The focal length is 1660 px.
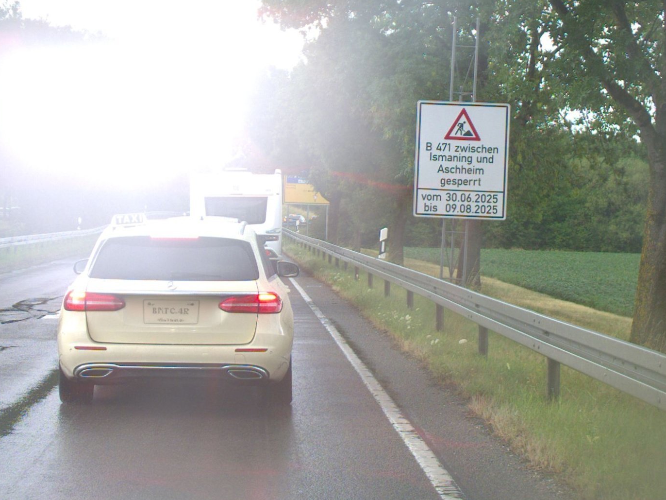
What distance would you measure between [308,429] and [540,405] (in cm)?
187

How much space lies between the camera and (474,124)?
3599 centimetres

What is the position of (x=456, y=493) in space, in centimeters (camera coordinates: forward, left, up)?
(913, -68, -132)

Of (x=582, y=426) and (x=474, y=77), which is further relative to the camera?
(x=474, y=77)

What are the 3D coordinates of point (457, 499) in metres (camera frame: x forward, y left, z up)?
(9.03, -0.67, -1.34)

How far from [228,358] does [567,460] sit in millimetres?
3010

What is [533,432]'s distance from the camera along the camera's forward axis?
1132 centimetres

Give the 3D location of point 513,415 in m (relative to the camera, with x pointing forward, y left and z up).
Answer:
(12.09, -1.31, -1.19)

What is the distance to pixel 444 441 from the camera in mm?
11235

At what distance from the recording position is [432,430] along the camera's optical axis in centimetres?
1208

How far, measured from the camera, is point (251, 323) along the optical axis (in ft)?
39.9

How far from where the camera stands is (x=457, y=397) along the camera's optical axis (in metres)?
14.1

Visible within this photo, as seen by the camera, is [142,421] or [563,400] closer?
[142,421]

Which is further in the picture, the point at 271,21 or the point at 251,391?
the point at 271,21

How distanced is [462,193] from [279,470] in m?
26.3

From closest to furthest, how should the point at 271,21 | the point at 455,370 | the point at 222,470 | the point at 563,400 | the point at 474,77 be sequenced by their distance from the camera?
the point at 222,470 < the point at 563,400 < the point at 455,370 < the point at 474,77 < the point at 271,21

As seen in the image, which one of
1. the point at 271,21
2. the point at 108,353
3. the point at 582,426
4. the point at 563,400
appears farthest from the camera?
the point at 271,21

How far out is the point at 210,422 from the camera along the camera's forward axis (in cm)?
1221

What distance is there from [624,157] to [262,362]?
2999 cm

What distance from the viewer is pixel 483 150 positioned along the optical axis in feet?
118

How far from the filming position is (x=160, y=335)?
12.1 m

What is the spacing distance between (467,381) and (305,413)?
236 centimetres

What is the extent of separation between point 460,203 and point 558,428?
2483 centimetres
